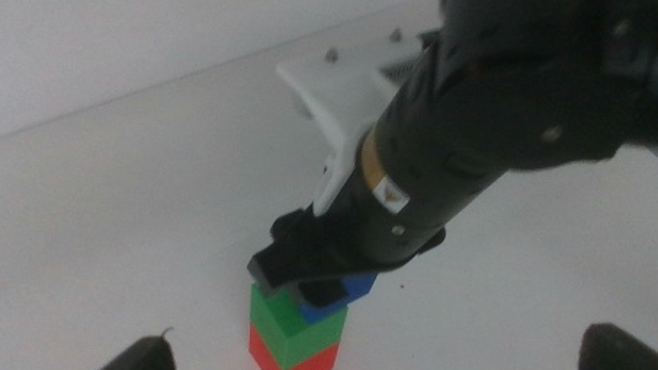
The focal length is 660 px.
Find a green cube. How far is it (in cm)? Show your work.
Position in the image: (295, 340)
Edges: (252, 322), (335, 343)
Apparent size = sqrt((335 - 252)**2 + (343 - 322)**2) = 86 px
Real size ~ 6.3 cm
Depth = focal length * real size / apparent size = 660 * 6.3 / 86 = 48.3 cm
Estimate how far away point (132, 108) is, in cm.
69.1
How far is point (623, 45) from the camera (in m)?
0.204
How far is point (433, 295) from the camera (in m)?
0.591
